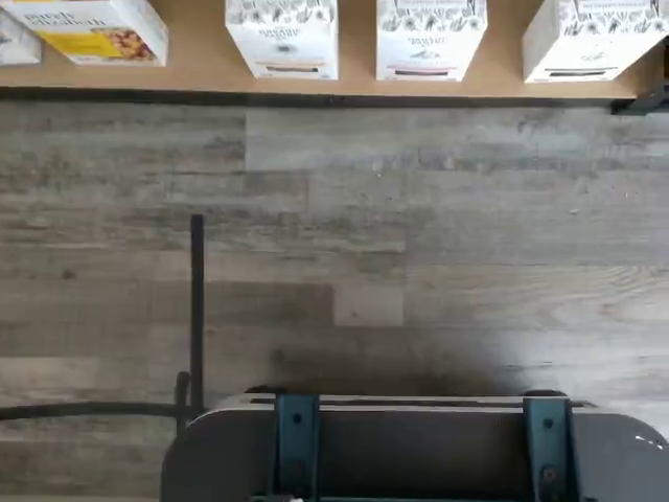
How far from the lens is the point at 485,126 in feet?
3.113

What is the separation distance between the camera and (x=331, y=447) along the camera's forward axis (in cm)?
61.5

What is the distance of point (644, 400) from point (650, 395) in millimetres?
11

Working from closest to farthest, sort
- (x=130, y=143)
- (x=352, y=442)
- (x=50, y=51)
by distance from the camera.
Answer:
(x=352, y=442) < (x=50, y=51) < (x=130, y=143)

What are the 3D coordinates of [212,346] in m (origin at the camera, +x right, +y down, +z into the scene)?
(-0.197, 0.127, 0.949)

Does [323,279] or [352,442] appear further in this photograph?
[323,279]

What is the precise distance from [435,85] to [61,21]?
481 millimetres

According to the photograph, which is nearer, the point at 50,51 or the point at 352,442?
the point at 352,442

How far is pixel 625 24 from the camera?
2.286 ft

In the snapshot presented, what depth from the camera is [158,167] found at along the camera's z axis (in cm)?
96.6

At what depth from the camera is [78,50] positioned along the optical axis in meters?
0.841

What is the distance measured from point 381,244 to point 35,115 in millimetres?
569

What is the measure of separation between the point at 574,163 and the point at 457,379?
0.363 m

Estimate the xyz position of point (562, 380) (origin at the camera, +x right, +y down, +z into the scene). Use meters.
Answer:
(0.320, 0.171, 0.923)

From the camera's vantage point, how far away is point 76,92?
0.935 metres

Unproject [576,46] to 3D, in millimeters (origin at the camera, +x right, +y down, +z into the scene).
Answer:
(273, -252, 743)

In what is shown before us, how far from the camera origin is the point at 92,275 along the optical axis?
0.963 meters

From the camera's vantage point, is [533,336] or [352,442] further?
[533,336]

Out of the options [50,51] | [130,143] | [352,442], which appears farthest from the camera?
[130,143]

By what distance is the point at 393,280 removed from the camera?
94.1 centimetres

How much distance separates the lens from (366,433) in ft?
2.018

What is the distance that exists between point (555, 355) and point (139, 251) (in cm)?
64.0

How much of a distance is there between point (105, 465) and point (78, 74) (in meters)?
0.571
